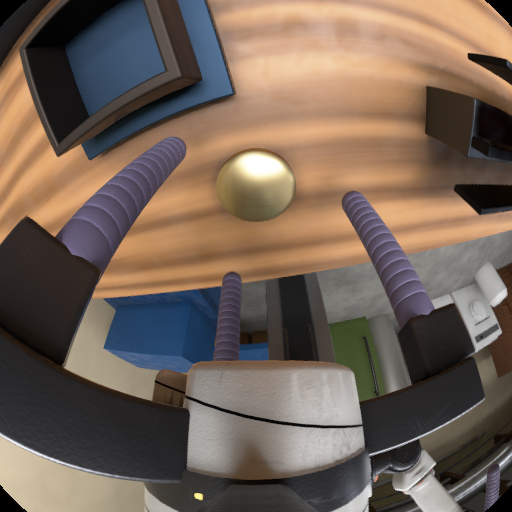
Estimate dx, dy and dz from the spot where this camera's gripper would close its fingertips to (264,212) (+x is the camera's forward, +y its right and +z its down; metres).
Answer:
(0.047, 0.009, -0.010)

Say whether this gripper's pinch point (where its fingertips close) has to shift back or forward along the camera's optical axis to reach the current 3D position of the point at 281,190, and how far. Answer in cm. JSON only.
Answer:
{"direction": "forward", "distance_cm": 3.1}

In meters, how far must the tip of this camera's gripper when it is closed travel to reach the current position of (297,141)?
0.075

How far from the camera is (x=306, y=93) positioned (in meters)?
0.120

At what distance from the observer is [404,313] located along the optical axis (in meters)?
0.062

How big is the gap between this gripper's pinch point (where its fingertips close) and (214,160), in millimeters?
67

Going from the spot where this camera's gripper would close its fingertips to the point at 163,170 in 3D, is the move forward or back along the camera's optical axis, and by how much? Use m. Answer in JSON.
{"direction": "back", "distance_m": 0.065}

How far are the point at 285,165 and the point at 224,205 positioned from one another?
0.212 ft

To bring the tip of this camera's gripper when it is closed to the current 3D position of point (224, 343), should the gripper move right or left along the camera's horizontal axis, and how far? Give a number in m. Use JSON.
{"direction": "left", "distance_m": 0.020}

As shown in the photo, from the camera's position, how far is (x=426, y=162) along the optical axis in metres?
0.148

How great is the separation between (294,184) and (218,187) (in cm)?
6.5

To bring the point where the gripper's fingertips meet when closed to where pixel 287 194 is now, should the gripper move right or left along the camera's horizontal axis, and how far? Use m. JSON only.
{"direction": "right", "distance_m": 0.028}

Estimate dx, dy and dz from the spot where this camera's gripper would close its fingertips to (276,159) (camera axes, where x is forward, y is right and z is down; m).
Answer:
(0.014, 0.017, -0.047)

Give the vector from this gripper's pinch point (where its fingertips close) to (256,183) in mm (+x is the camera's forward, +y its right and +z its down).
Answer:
(27, 1, -31)

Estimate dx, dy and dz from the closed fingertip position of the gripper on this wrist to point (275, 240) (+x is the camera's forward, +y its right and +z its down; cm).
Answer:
(9.0, 2.3, 1.2)

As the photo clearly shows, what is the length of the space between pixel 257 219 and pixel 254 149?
0.213 ft

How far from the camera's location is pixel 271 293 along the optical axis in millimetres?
907

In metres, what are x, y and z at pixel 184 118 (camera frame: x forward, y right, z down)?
(0.133, -0.057, -0.110)

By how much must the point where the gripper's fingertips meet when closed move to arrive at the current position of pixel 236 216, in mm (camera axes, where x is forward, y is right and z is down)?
(53, -17, -8)

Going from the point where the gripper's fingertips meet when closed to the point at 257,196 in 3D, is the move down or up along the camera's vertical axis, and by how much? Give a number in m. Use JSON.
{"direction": "up", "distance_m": 0.022}
